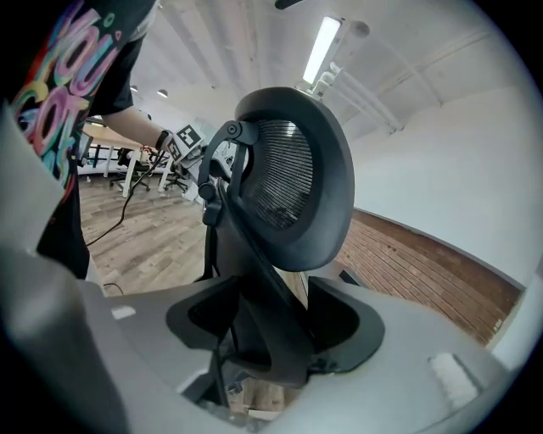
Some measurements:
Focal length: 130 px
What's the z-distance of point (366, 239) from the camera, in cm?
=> Around 126.0 cm.
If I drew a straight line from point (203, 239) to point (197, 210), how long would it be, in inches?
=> That's roughly 31.4 in.
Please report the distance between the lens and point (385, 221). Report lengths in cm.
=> Around 110.5 cm.
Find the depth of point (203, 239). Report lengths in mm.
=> That's 1498 mm.
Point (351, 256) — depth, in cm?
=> 135.2 cm or so.
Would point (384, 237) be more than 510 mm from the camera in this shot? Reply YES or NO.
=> YES
